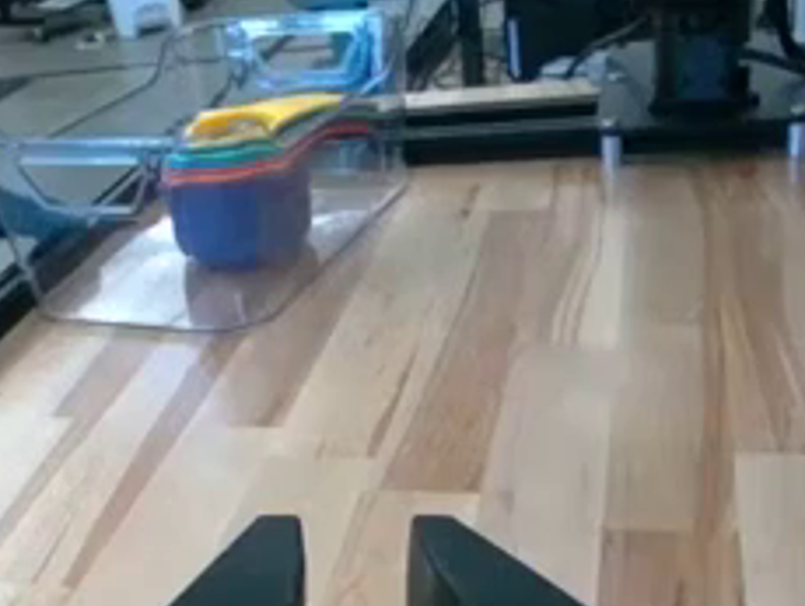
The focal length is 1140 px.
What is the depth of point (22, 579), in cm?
41.6
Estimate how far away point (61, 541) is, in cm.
43.3
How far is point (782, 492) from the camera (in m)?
0.387
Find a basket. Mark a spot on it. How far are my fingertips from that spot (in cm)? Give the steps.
Where the fingertips would meet: pixel (367, 572), depth ≈ 11.0 cm
Basket: pixel (180, 225), depth ≈ 57.1 cm
Forward = object depth − fingertip depth = 57.1 − 11.0 = 46.1 cm
Right of the fingertips ≈ -5.1 cm
Down from the fingertips ≈ -9.3 cm
Straight-line distance = √(forward² + right² + down²) = √(46.1² + (-5.1)² + (-9.3)²) = 47.3 cm
